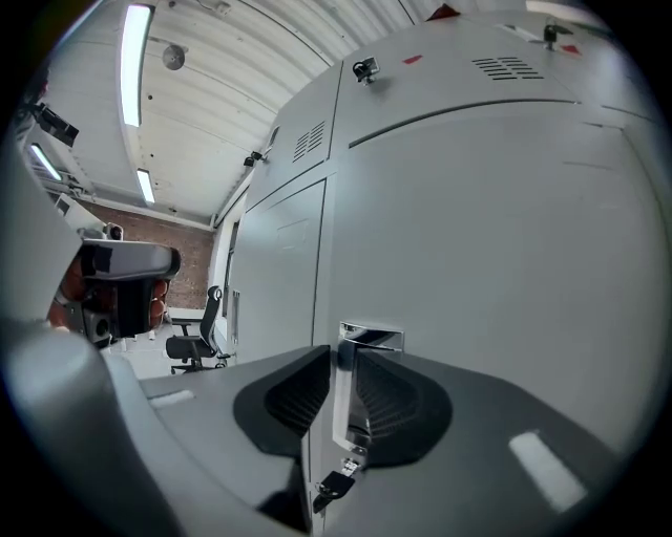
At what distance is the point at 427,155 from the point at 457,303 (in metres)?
0.110

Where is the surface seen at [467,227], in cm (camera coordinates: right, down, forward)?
(8.0, -2.4, 7.9)

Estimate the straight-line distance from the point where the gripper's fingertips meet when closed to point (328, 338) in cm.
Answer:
3.1

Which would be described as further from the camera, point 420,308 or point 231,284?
point 231,284

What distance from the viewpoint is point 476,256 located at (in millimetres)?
75

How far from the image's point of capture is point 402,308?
0.328 ft

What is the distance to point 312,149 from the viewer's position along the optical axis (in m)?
0.205

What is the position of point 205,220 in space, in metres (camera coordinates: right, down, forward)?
(-3.786, -1.301, 3.702)

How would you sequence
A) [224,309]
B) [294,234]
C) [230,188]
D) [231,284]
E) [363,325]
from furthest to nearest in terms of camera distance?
[224,309]
[230,188]
[231,284]
[294,234]
[363,325]

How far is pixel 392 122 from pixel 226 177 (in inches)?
127.77

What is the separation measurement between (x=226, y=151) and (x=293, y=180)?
253.5cm

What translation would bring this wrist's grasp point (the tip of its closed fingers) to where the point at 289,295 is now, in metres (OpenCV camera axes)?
(-0.048, -0.019, 0.072)

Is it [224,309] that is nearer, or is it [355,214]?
[355,214]

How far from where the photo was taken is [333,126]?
18.5 cm

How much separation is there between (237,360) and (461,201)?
15.81 inches

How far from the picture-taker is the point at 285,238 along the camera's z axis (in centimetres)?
20.2

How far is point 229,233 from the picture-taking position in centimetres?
348.9

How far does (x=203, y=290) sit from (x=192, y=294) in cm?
33.2

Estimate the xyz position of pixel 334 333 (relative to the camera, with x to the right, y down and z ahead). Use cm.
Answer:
(-0.2, 5.9, 13.3)

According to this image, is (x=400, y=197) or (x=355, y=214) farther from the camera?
(x=355, y=214)

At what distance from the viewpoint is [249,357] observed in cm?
22.8

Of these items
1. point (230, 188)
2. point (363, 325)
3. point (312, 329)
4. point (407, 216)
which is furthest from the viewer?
point (230, 188)

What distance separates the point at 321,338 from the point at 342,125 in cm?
26.0

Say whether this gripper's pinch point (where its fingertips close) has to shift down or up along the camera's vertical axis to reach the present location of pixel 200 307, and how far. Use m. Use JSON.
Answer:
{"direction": "down", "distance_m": 1.177}

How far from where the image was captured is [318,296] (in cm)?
14.9

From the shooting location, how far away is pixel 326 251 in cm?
15.2

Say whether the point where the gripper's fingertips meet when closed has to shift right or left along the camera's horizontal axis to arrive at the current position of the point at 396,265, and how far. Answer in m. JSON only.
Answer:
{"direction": "right", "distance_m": 0.049}
